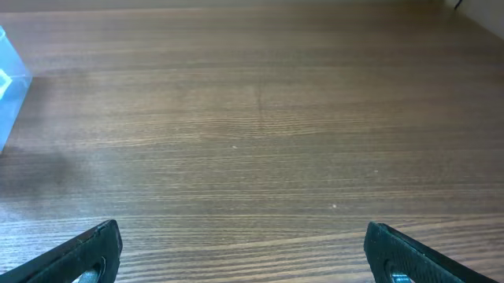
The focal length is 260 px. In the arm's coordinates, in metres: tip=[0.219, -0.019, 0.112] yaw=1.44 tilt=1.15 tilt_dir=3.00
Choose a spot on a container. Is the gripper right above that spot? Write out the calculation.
Container: at (14, 73)
Where the gripper would land: below the image
Error right in the image ~ -0.313 m
Error up in the image ~ 0.251 m
Image right, in the arm's axes = (cos(yaw), sin(yaw)) = (cos(1.44), sin(1.44)) = (0.130, 0.991)
Image up, in the arm's axes = (-sin(yaw), cos(yaw)) = (-0.991, 0.130)
Move = error right * image right + error up * image up = -0.313 * (0.130, 0.991) + 0.251 * (-0.991, 0.130) = (-0.289, -0.278) m
Target = tip + move = (0.219, -0.019) + (-0.289, -0.278) = (-0.070, -0.297) m
Length of the move = sqrt((-0.289)**2 + (-0.278)**2) = 0.401 m
Lined up (within 0.02 m)? 0.401 >= 0.02, so no
